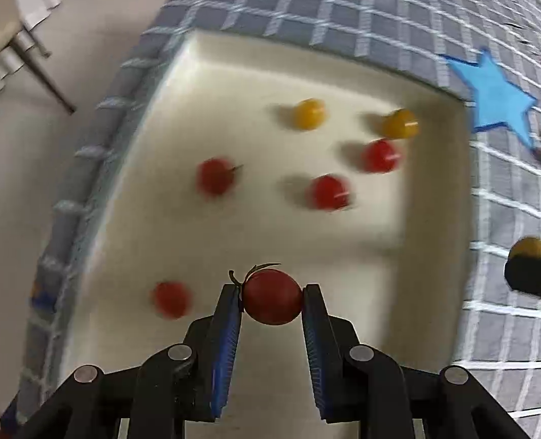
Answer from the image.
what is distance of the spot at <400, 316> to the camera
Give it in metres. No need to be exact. Close to 0.17 metres.
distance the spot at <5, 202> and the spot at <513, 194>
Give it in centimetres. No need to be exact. Estimated: 118 centimetres.
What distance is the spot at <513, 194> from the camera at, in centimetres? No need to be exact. It's 20 centimetres away.
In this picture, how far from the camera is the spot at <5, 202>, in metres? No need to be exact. Depth: 0.73 metres.
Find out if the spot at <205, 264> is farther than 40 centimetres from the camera No.
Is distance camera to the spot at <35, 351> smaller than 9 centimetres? No.
